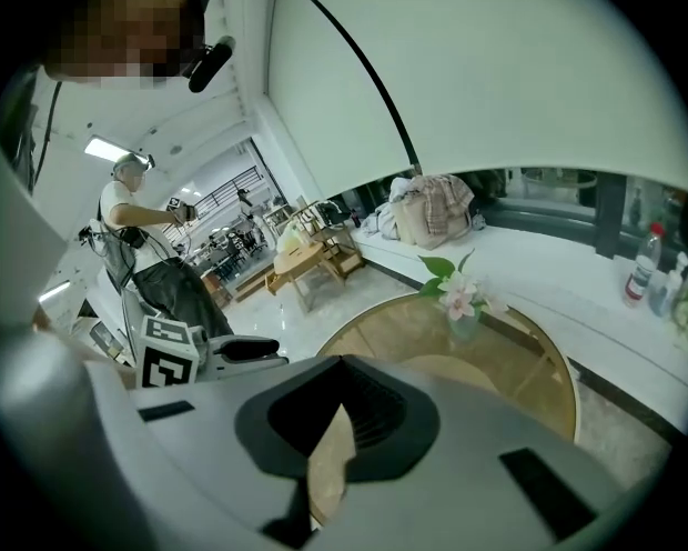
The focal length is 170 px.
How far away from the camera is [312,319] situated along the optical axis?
1412 mm

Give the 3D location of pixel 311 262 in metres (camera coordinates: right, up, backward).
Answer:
(-0.267, 0.104, -1.357)

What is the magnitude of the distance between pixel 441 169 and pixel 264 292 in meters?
2.66

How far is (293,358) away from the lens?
45.11 inches

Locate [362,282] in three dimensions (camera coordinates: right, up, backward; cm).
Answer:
(16.5, -6.5, -151.1)

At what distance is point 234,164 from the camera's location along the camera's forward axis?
9.904 feet

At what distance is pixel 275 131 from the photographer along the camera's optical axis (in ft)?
5.55

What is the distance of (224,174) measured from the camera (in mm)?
3044

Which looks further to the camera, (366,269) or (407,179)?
(366,269)

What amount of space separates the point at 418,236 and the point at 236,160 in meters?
4.32

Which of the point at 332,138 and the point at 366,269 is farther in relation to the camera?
the point at 366,269

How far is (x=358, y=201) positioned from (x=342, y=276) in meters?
0.75

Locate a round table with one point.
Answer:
[560, 378]

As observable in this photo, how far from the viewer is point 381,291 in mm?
1287

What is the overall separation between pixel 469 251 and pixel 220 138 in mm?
3832

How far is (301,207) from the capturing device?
281.1cm

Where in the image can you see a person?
[127,216]

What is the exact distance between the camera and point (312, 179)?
2.07m

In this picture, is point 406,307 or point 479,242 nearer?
point 406,307
